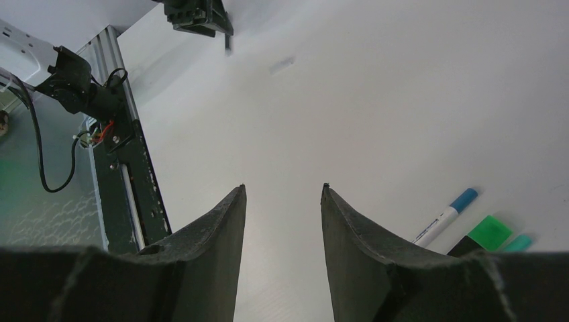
Input: what depth is point (254, 21) at
Answer in a sentence.
Output: Point (254, 21) sits about 55.8 cm away.
Input: what depth is point (294, 237) at
Answer in a sentence.
Output: Point (294, 237) sits about 38.0 cm away.
Input: what depth is point (41, 157) at
Answer in a sentence.
Output: Point (41, 157) sits about 61.7 cm away.
Input: what depth is point (80, 90) at
Answer in a sentence.
Output: Point (80, 90) sits about 51.2 cm away.
Input: what depth is point (47, 221) at
Answer in a sentence.
Output: Point (47, 221) sits about 57.3 cm away.
Input: what depth is point (455, 224) at
Answer in a sentence.
Output: Point (455, 224) sits about 31.7 cm away.
